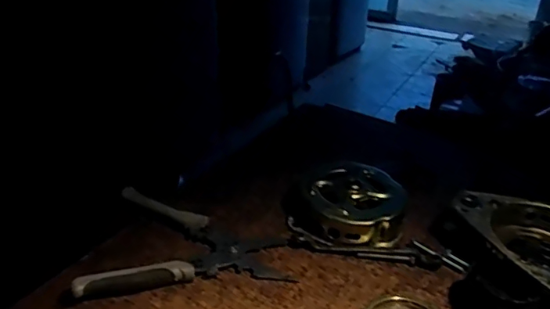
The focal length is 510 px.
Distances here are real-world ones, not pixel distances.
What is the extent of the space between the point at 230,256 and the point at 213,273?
24 mm

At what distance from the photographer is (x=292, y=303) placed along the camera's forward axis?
43.4 cm

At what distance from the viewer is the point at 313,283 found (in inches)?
17.89

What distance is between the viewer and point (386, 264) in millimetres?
479

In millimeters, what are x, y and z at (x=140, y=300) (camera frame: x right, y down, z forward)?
(-112, 121, 424)

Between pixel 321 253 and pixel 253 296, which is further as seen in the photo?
pixel 321 253

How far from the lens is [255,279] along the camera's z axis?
1.503 ft

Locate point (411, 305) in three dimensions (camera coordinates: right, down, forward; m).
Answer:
(0.115, 0.127, 0.429)

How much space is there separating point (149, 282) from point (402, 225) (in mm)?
255

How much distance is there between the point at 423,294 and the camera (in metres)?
0.452

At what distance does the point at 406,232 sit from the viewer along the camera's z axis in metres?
0.517

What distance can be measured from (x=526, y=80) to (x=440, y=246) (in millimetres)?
1692

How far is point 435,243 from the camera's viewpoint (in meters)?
0.523

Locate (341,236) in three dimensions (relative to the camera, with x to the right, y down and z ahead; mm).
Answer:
(64, 79, 493)

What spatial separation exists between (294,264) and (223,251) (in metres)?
0.067

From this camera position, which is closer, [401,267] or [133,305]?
[133,305]

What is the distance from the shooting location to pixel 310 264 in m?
0.476

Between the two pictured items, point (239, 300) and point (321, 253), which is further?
point (321, 253)

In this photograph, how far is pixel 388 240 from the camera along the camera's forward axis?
50.2 centimetres

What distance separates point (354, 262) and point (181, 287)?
16.0 cm

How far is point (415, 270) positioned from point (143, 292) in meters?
0.245
